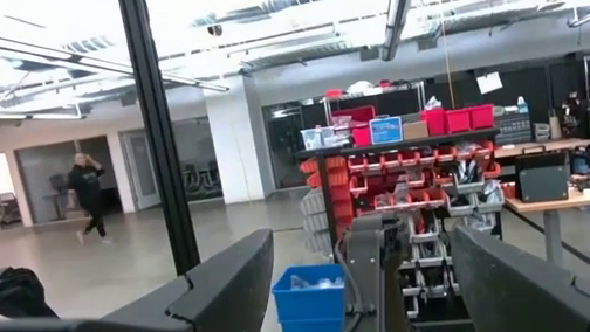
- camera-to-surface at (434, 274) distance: 2.18 m.
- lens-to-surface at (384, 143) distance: 2.17 m.
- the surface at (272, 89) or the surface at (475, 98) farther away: The surface at (272, 89).
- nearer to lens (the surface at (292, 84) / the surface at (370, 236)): The surface at (370, 236).
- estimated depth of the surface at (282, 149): 5.93 m.
